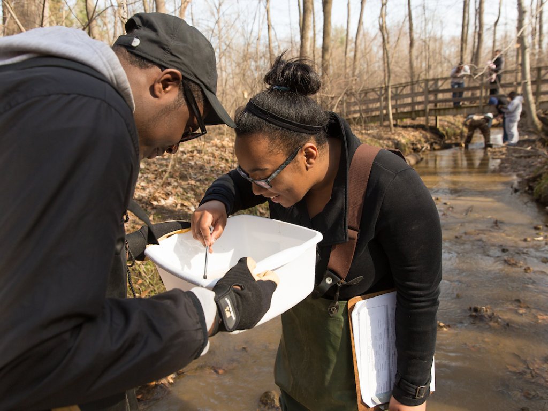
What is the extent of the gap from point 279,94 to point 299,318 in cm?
107

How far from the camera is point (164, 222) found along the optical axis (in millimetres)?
1965

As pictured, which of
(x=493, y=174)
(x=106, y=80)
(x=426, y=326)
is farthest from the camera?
(x=493, y=174)

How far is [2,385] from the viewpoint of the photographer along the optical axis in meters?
0.77

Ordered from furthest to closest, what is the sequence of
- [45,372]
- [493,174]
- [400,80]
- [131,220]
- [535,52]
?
[400,80], [535,52], [493,174], [131,220], [45,372]

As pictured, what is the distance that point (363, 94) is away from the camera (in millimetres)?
17094

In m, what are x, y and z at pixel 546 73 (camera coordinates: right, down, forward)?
(10.28, -4.97, 14.68)

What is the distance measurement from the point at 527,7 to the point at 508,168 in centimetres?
427

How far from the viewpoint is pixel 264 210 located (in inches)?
248

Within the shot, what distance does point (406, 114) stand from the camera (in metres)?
18.2

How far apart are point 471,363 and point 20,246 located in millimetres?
3754

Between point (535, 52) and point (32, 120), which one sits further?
point (535, 52)

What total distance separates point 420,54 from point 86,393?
37363 mm

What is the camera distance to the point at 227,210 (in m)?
1.97

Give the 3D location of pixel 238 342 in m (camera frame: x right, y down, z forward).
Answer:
(-0.35, 1.35, 3.84)

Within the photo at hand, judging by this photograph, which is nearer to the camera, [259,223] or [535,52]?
[259,223]

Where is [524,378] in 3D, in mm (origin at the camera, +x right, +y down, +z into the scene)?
(2058, 1417, 3197)

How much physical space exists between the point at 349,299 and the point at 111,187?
1196mm

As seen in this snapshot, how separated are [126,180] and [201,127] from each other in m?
0.67

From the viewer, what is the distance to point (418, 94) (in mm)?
17234

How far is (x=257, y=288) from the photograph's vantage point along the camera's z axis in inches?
47.1

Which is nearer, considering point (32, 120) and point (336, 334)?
point (32, 120)

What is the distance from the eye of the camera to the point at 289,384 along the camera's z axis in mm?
2012
